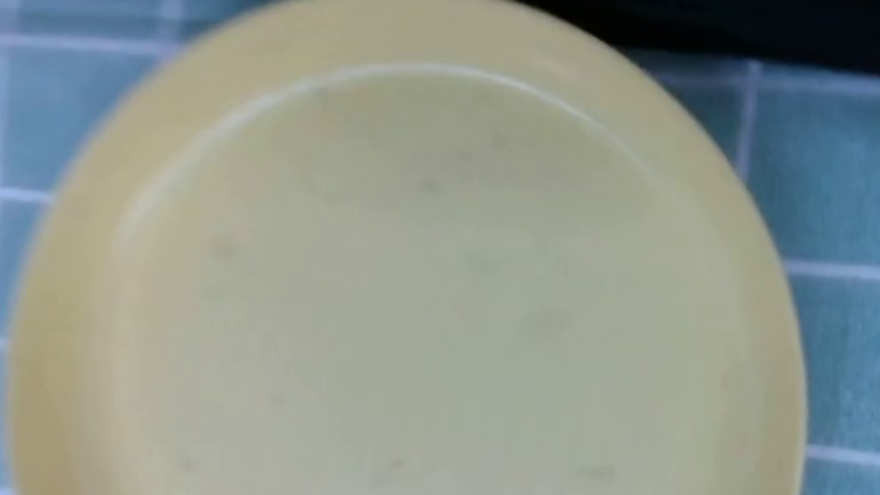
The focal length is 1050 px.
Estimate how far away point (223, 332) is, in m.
0.277
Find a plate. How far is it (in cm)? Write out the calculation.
Pixel: (403, 389)
Edge pixels: (7, 395), (804, 395)
Size in the image = 804 - 7 = 797 px
True size ≈ 20.0 cm
Depth = focal length * true size / size in the image = 1050 * 20.0 / 797 = 26.3 cm
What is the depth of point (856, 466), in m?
0.245
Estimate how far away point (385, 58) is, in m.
0.263
